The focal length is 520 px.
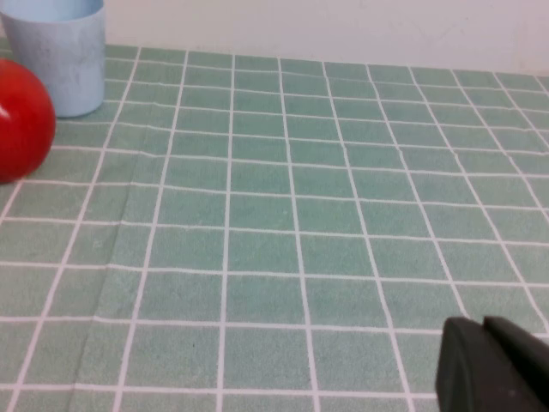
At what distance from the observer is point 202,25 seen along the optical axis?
54.0 centimetres

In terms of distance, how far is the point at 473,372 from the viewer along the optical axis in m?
0.088

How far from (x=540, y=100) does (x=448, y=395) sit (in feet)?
1.749

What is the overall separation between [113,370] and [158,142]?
0.202m

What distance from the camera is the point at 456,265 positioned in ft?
1.156

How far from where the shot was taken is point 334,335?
297 millimetres

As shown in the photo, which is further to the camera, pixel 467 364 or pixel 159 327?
pixel 159 327

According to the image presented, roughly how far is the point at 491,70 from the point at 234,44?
11.52 inches

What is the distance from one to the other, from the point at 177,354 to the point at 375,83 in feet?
1.218

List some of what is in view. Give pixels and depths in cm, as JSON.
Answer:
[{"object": "apple", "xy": [21, 120], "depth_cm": 32.8}]

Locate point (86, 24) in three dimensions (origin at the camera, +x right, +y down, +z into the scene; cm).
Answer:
(-13.5, -14.0, 39.0)

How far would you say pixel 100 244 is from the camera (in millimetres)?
325

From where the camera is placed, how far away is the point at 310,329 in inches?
11.71

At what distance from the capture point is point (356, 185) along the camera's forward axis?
404mm

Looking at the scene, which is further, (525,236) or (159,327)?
(525,236)

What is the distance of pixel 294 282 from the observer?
32.2cm

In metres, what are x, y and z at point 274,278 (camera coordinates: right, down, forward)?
(0.004, 0.042, 0.322)

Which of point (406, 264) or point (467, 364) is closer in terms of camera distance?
point (467, 364)
